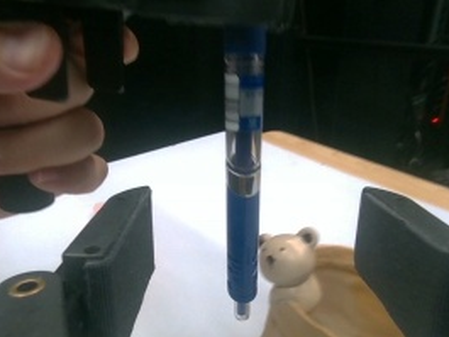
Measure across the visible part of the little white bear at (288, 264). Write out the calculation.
Physical span ≈ 3.1 cm
Endpoints: (287, 233), (291, 299)
Apparent span = √((291 - 287)² + (299 - 233)²) = 66 px
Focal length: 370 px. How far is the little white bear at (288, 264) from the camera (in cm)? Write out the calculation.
Depth = focal length × physical span / apparent span = 370 × 3.1 / 66 = 17.4 cm
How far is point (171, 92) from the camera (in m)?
1.169
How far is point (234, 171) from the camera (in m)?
0.117
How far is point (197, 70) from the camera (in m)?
1.204
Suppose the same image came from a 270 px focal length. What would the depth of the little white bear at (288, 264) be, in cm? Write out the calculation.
Depth = focal length × physical span / apparent span = 270 × 3.1 / 66 = 12.7 cm
